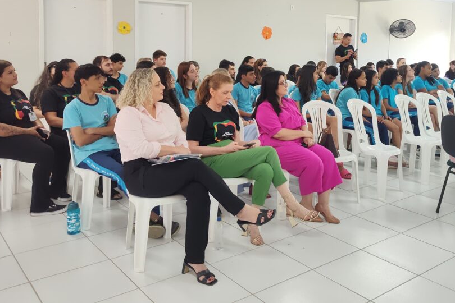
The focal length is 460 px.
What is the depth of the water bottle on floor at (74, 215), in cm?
299.6
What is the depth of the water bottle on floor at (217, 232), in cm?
286.5
